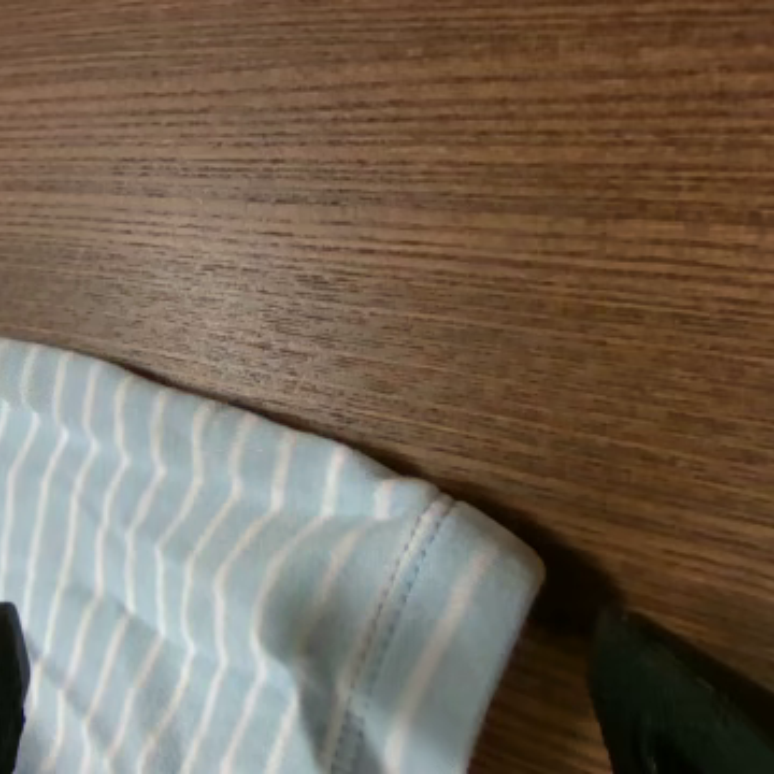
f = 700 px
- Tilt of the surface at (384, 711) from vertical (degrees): 61°
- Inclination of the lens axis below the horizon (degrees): 69°
